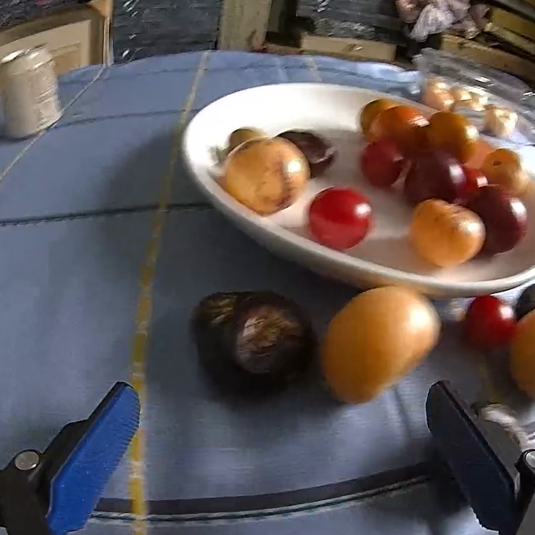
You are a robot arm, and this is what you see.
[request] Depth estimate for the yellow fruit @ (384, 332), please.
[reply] I'd say 12.0 cm.
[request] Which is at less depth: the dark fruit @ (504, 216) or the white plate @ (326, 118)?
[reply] That would be the dark fruit.
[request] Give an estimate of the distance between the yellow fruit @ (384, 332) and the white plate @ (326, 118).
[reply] Best guess: 24.0 cm.
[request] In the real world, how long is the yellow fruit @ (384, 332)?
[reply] Somewhere around 4.8 cm.
